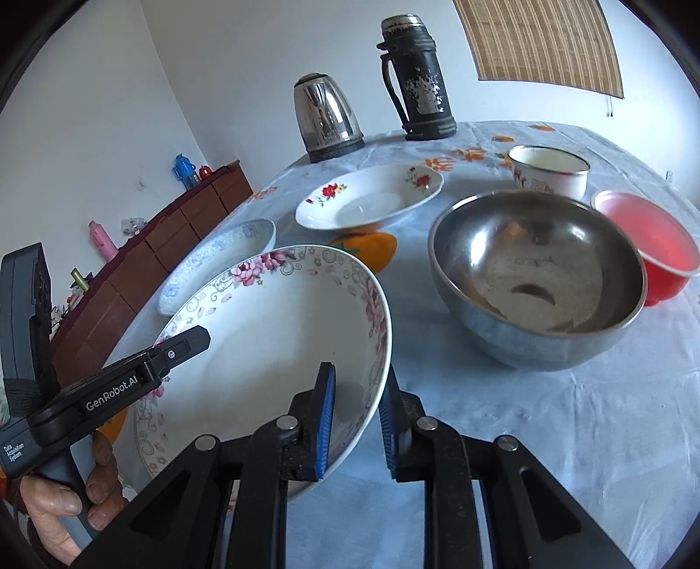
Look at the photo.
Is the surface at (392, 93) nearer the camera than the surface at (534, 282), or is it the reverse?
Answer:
The surface at (534, 282)
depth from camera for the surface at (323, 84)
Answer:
Roughly 0.506 metres
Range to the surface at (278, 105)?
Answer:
Roughly 1.672 metres
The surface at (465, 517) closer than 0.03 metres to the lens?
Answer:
No
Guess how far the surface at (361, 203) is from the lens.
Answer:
Roughly 0.338 metres
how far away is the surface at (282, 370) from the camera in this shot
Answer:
Roughly 0.153 metres
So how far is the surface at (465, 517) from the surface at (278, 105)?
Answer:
Roughly 2.373 metres
